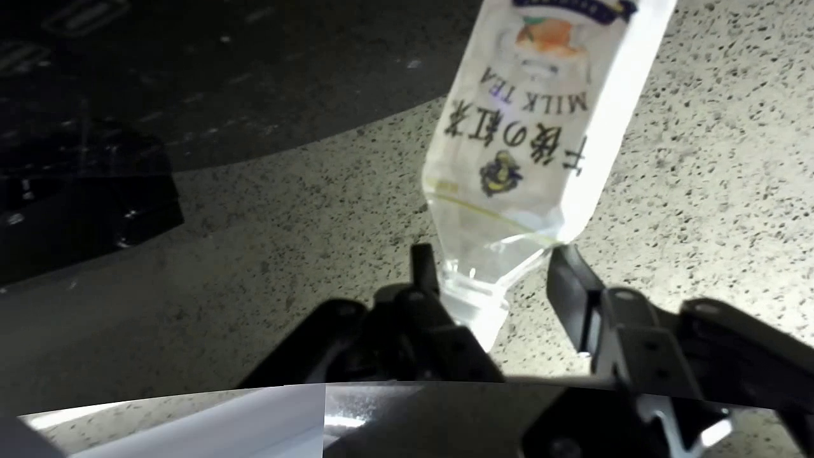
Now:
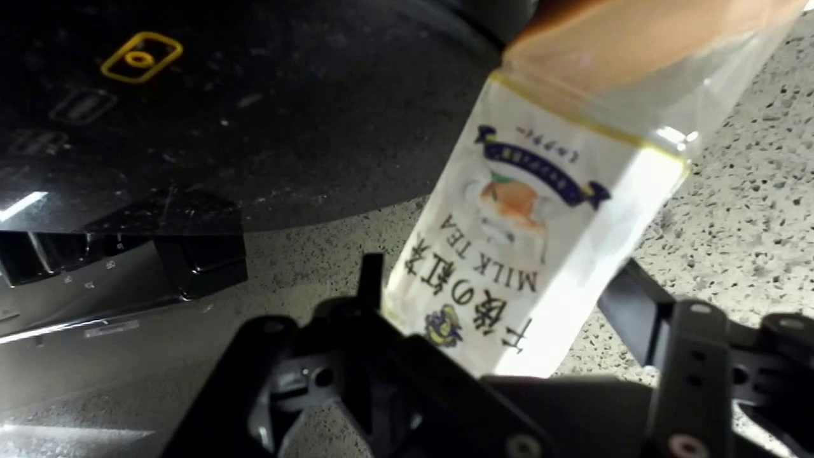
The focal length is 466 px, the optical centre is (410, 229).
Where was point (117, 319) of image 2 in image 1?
[30, 280]
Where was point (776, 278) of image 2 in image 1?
[673, 175]
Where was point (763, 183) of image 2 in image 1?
[665, 96]
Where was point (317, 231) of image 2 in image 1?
[249, 167]
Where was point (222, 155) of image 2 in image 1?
[204, 76]
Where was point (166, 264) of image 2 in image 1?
[95, 211]
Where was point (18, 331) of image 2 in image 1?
out of view
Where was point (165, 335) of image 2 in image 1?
[72, 297]
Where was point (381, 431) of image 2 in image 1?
on the gripper
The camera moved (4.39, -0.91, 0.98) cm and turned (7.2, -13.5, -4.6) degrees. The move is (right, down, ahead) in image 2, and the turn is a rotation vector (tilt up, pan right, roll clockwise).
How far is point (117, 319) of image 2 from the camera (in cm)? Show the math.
Match in image 1: (30, 280)
Lens distortion: small
Without the rotation = (30, 280) rotated by (-7.2, 13.5, 4.6) degrees = (177, 306)
Shift in x = 177 - 117 = 60 px
Pixels from centre = 177 - 410 = -233 px
Depth = (focal length * move right - pixels from centre * move ahead) / shift = (466 * 4.39 - (-233) * 0.98) / 60 = (2045.74 - (-228.34)) / 60 = 2274.08 / 60 = 37.9 cm
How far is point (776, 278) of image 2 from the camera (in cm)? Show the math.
Match in image 1: (673, 175)
Lens distortion: small
Without the rotation = (673, 175) rotated by (-7.2, 13.5, 4.6) degrees = (844, 260)
Shift in x = 844 - 776 = 68 px
Pixels from centre = 844 - 410 = 434 px
Depth = (focal length * move right - pixels from centre * move ahead) / shift = (466 * 4.39 - 434 * 0.98) / 68 = (2045.74 - 425.32) / 68 = 1620.42 / 68 = 23.8 cm
